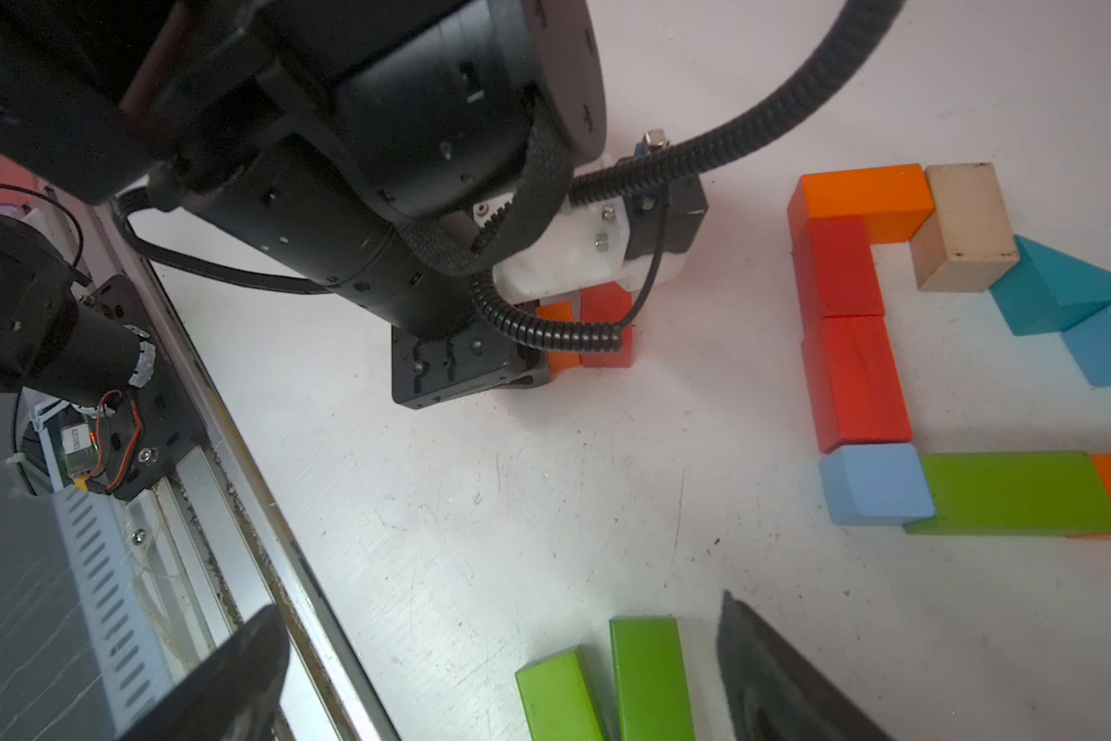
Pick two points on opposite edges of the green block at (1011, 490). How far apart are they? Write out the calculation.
Actual size: about 3.3 cm
Edge pixels: (1011, 453), (1011, 534)
Apparent size = 534 - 453 = 81 px
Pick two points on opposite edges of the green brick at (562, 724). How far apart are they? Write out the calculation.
Actual size: about 3.1 cm
Edge pixels: (530, 733), (597, 715)
Apparent size = sqrt((597 - 530)^2 + (733 - 715)^2) = 69 px
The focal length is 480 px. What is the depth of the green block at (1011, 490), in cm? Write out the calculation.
Depth = focal length * actual size / apparent size = 480 * 3.3 / 81 = 19.6 cm
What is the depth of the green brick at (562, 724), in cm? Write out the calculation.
Depth = focal length * actual size / apparent size = 480 * 3.1 / 69 = 21.6 cm
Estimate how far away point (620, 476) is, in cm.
26.9
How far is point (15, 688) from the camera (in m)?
0.294
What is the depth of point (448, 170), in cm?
11.6
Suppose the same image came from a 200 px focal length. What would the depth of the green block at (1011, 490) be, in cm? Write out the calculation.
Depth = focal length * actual size / apparent size = 200 * 3.3 / 81 = 8.1 cm
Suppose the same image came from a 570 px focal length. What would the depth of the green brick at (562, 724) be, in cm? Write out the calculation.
Depth = focal length * actual size / apparent size = 570 * 3.1 / 69 = 25.6 cm
